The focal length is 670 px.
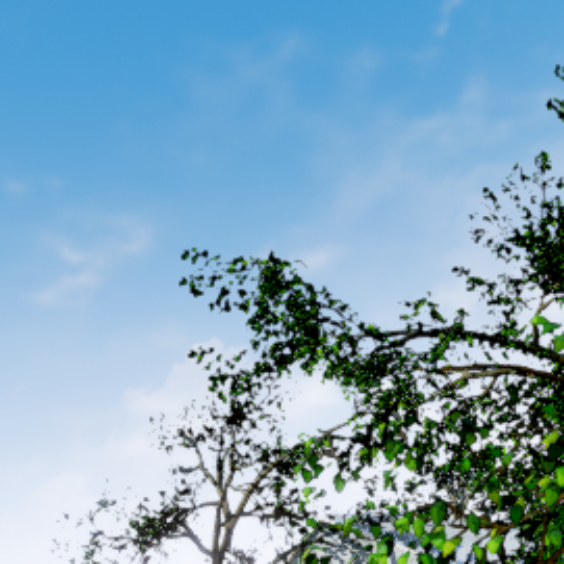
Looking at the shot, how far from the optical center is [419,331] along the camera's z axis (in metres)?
16.7

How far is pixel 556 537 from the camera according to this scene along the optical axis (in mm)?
3522

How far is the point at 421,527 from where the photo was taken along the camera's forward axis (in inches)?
162

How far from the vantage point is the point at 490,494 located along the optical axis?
15.5ft
